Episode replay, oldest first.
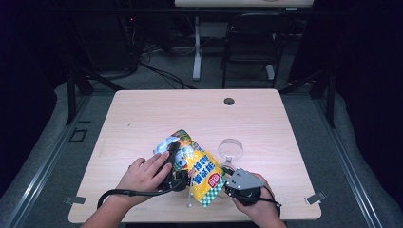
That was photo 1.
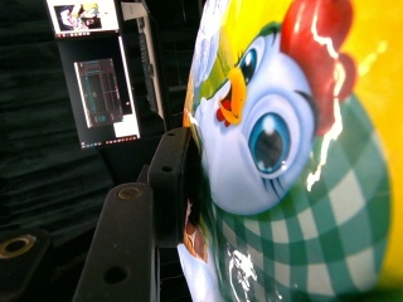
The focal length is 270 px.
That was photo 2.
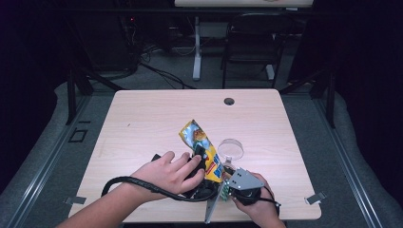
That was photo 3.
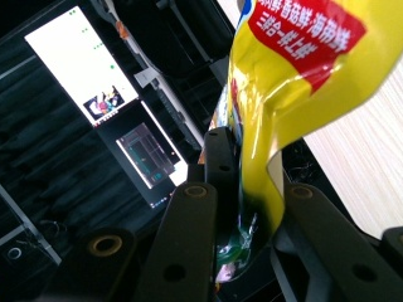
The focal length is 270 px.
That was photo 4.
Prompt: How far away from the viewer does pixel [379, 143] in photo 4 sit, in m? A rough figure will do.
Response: Looks like 0.4 metres.

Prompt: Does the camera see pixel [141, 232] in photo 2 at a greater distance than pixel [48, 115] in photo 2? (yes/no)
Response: No.

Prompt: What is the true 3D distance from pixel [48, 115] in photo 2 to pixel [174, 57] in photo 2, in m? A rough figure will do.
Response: Around 1.0 metres, point to point.

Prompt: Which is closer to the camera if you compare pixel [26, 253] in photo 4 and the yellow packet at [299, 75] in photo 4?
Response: The yellow packet at [299, 75] in photo 4 sits closer.

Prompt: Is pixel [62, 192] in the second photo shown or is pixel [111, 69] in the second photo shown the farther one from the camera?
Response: That would be pixel [62, 192] in the second photo shown.

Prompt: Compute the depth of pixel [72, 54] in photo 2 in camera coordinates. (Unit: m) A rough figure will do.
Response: Around 1.7 metres.

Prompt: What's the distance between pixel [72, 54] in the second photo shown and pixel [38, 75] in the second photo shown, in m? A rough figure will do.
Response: Looks like 0.5 metres.

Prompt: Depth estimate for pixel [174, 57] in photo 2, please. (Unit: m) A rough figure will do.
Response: I'd say 2.0 metres.

